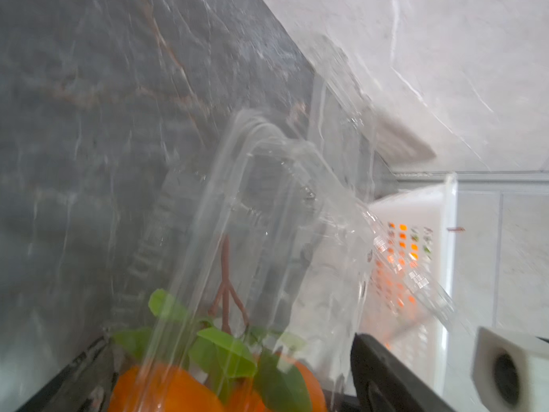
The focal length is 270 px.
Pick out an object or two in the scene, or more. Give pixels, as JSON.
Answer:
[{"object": "container", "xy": [268, 182]}]

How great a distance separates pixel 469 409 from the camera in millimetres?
603

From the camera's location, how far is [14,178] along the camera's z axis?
3.27 inches

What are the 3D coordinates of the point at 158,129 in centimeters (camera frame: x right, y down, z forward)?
(-6.1, -3.7, 13.1)

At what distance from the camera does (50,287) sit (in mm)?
94

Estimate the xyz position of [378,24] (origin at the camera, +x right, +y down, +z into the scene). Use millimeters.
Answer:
(89, -149, 249)

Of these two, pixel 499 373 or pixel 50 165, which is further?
pixel 499 373

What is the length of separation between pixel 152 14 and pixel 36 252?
0.381 ft

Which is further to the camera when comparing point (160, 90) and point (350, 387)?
point (350, 387)

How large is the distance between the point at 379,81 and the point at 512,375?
0.29m

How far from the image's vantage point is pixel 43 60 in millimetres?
88

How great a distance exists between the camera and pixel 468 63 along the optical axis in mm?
292

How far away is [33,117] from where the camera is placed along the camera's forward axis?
87mm

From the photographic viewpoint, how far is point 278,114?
0.22m

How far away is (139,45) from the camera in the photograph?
12.0cm

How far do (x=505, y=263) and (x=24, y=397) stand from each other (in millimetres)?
752

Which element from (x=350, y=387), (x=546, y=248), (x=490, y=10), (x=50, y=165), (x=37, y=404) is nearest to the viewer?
(x=37, y=404)

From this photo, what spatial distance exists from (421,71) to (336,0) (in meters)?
0.14
